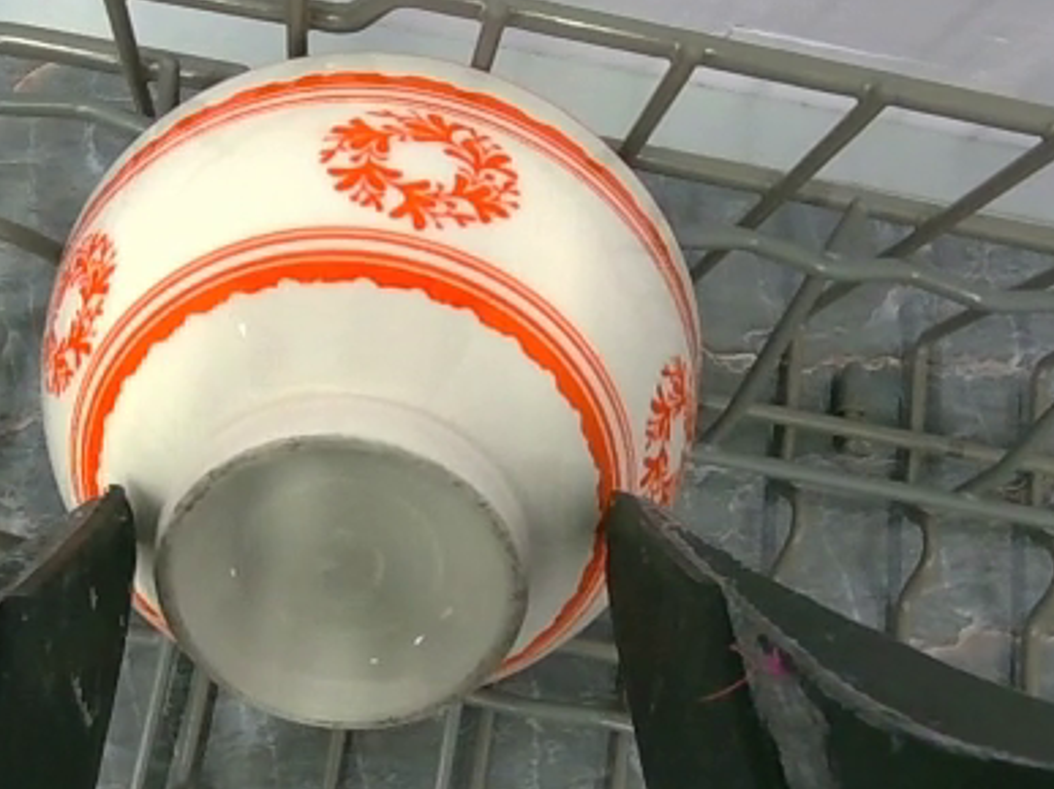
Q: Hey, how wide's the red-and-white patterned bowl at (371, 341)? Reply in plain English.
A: Width-wise, the red-and-white patterned bowl at (371, 341) comes in at 89 millimetres.
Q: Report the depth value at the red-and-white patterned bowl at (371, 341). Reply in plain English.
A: The estimated depth of the red-and-white patterned bowl at (371, 341) from the camera is 132 millimetres.
